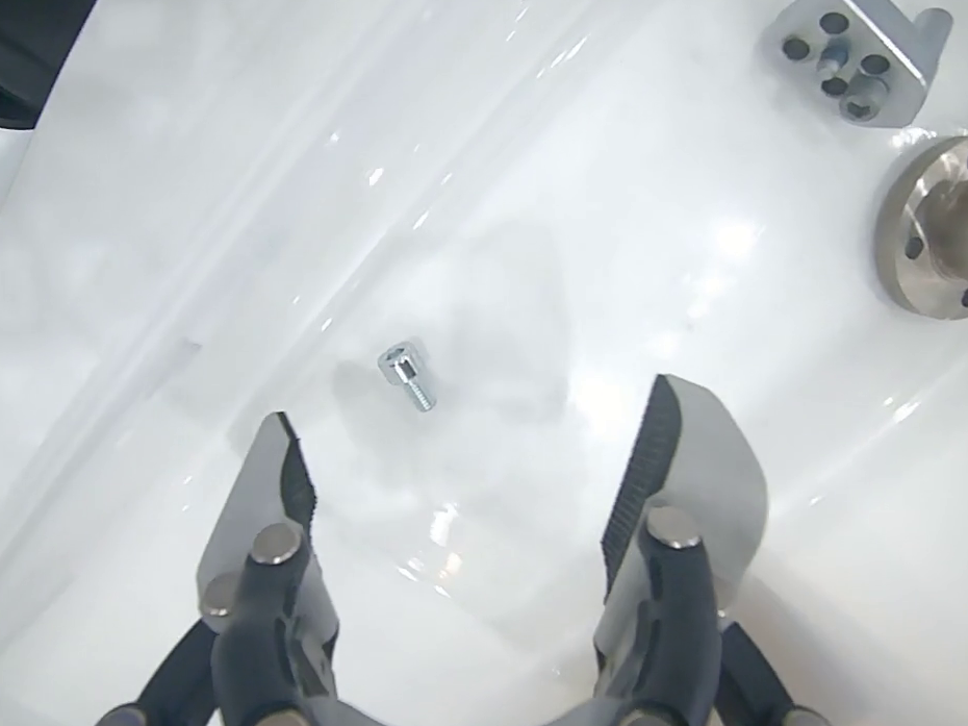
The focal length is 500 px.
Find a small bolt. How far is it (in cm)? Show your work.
Pixel: (409, 376)
Endpoints: (391, 347), (435, 402)
Apparent size = sqrt((435 - 391)^2 + (402 - 347)^2) = 70 px
Real size ≈ 2.4 cm
Depth = focal length * real size / apparent size = 500 * 2.4 / 70 = 17.1 cm
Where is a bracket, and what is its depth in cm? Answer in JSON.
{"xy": [851, 58], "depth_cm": 11.6}
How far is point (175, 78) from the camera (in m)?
0.126
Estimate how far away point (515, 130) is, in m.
0.137
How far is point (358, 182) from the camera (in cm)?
14.0
